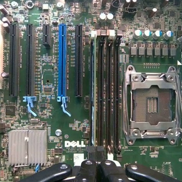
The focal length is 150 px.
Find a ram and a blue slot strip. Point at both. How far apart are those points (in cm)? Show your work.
Ram: at (92, 95), depth ≈ 19.1 cm
Blue slot strip: at (61, 60), depth ≈ 18.7 cm
Difference in the image plane ≈ 5.9 cm
Depth difference = 19.1 − 18.7 = 0.4 cm
Total distance = √(difference in the image plane² + depth difference²) = √(5.9² + 0.4²) = 5.9 cm
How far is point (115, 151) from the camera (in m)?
0.189
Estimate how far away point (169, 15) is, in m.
0.201
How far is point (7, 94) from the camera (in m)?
0.192
